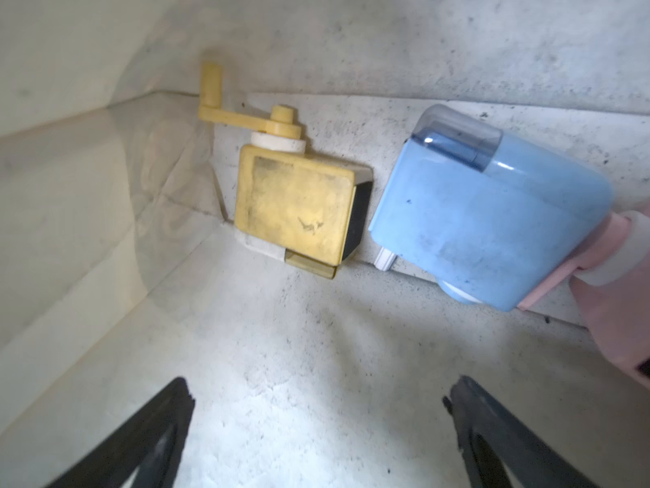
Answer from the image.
(1) closer to camera: pixel [339, 177] or pixel [278, 326]?
Solution: pixel [339, 177]
(2) What's the distance to pixel [217, 441] from the camera position? Give it in millimetres.
Solution: approximately 149 millimetres
(3) What's the camera's distance to pixel [242, 343]? Give it in millimetres.
Solution: approximately 172 millimetres
(4) distance from camera to pixel [378, 400]? Give it in millimetres.
Solution: approximately 151 millimetres
